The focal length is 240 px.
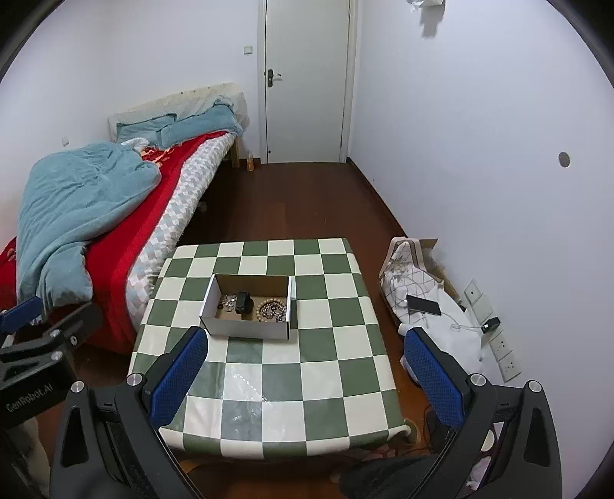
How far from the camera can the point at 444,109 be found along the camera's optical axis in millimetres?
822

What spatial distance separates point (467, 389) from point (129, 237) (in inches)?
35.65

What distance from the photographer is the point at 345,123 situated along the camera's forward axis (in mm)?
2201

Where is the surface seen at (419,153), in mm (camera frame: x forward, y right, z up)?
(1136, 647, 610)

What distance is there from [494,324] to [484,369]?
21.8 cm

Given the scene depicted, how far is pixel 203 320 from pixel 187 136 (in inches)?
72.88

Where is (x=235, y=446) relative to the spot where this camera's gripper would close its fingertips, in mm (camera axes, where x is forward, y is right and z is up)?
(184, -125, -294)

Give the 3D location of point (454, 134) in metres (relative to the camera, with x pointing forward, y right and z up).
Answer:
(0.810, 0.680, 0.578)

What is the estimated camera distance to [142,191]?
0.821 metres

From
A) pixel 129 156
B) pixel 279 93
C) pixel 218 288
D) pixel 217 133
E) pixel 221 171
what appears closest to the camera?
pixel 218 288

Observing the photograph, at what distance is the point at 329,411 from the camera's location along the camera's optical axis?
37.6cm

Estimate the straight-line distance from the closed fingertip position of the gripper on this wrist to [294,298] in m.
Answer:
0.450

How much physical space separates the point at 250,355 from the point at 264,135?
233.2 centimetres

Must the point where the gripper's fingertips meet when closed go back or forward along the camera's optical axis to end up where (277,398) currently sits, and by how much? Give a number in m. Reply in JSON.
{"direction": "forward", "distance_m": 0.263}

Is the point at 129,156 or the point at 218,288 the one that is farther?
the point at 129,156

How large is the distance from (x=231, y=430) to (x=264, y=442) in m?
0.066

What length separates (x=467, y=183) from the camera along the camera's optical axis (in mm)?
799

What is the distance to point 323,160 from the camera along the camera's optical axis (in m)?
2.492

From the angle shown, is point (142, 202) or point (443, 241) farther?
point (443, 241)

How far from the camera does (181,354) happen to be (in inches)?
3.25

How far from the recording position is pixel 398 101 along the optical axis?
1212mm

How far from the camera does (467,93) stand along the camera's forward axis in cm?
64.0

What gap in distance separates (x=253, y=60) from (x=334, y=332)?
7.966 ft

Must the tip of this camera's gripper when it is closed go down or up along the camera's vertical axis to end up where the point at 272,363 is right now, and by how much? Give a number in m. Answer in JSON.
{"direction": "down", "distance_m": 0.172}

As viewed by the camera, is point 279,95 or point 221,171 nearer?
point 279,95

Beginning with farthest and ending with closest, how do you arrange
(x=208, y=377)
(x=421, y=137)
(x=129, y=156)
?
(x=421, y=137)
(x=129, y=156)
(x=208, y=377)

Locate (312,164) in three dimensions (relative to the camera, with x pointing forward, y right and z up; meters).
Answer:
(2.454, 0.083, 1.065)
